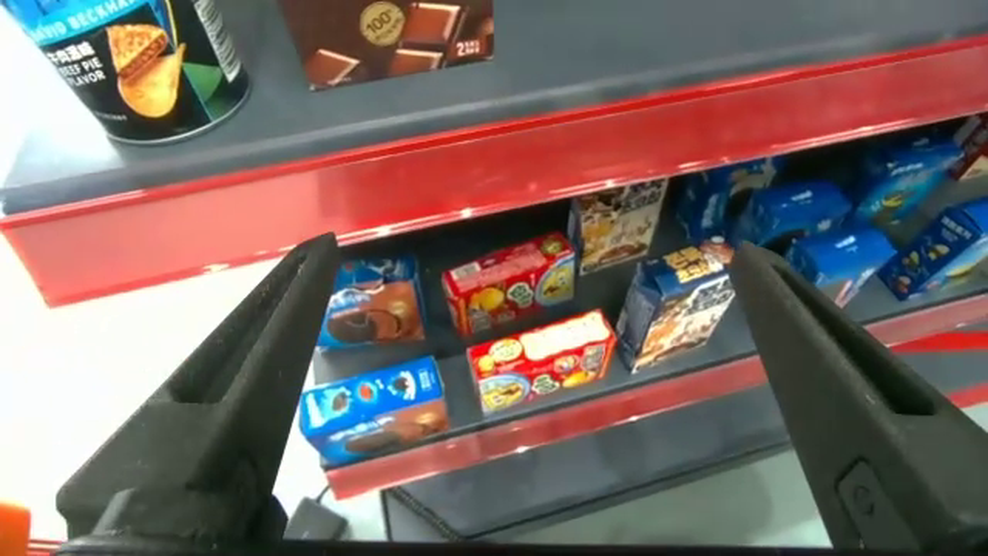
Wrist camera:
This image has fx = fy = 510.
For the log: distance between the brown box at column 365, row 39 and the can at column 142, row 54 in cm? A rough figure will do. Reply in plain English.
In the real scene, the brown box at column 365, row 39 and the can at column 142, row 54 are separated by 9 centimeters, point to point.

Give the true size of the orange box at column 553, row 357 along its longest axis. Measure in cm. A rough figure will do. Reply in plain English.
Measured along its longest side, the orange box at column 553, row 357 is about 15 centimeters.

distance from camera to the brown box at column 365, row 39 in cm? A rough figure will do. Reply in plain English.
From where the picture was taken, the brown box at column 365, row 39 is about 22 centimeters away.

